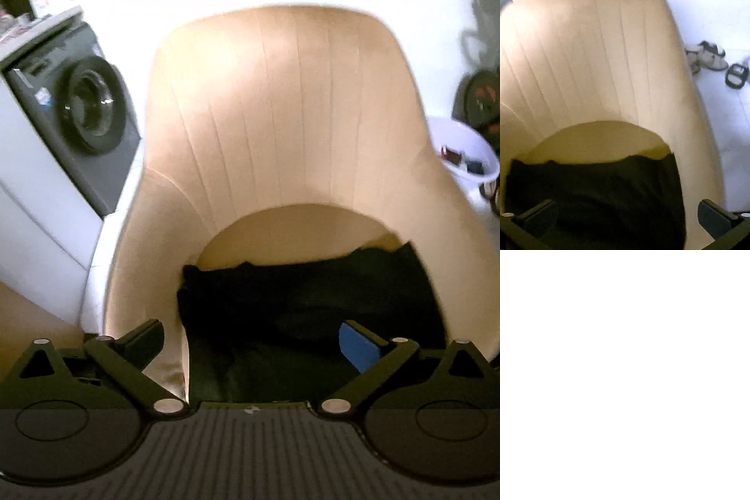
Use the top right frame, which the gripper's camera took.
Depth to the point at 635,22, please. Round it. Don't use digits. Thirty-nine centimetres
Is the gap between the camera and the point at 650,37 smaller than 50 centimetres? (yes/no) Yes
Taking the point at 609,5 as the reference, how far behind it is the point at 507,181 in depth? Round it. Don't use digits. Eight centimetres
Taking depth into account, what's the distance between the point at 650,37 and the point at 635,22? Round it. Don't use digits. Four centimetres
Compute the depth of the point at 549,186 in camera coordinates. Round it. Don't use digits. Forty-four centimetres
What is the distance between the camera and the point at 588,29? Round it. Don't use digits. Forty-two centimetres
